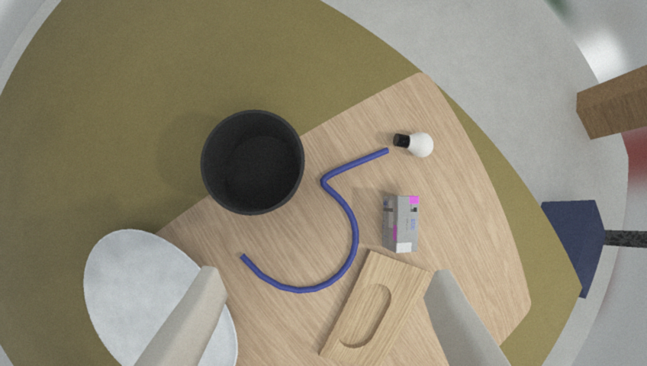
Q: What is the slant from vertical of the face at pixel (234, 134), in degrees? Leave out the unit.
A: 0
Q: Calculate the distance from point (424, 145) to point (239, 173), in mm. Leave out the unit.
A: 184
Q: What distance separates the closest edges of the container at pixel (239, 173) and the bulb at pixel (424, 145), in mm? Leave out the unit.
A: 96
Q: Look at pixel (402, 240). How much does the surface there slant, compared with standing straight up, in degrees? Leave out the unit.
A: 90
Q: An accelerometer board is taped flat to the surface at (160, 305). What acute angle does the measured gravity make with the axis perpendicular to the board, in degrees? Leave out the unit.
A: 0
